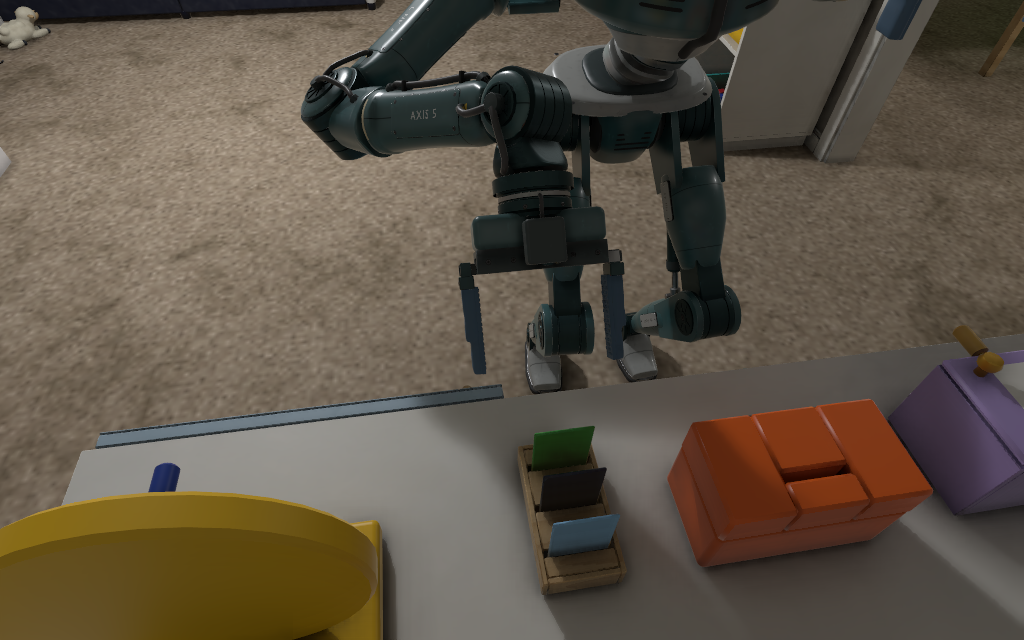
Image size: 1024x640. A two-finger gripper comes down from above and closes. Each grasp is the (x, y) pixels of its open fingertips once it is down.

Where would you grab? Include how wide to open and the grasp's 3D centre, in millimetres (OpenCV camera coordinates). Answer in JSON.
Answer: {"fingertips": [[523, 494], [618, 483]], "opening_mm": 84, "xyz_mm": [51, 146, 494]}

